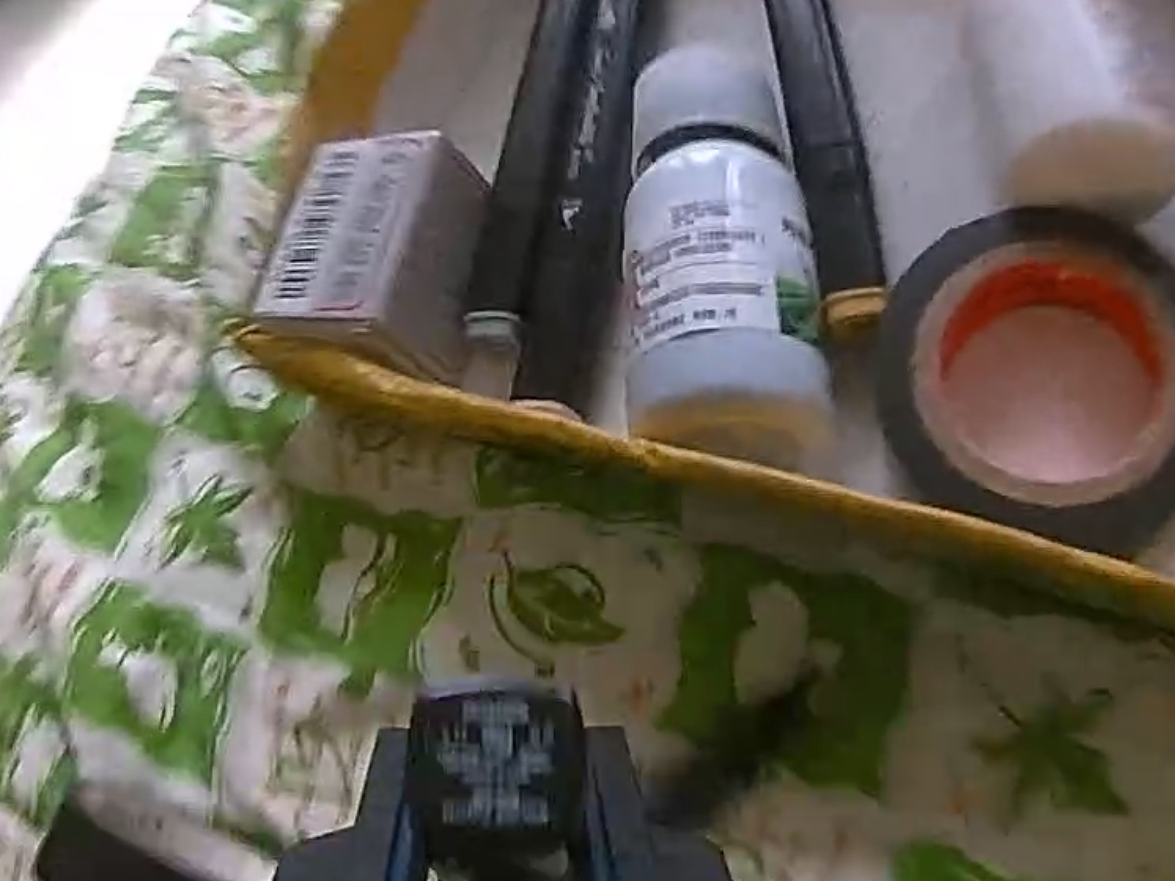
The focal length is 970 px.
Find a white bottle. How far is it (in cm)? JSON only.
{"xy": [727, 372], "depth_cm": 14.2}
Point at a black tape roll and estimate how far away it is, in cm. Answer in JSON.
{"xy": [1042, 257], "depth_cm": 14.0}
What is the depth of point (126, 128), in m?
0.291
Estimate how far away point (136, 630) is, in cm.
21.3
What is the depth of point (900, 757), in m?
0.141
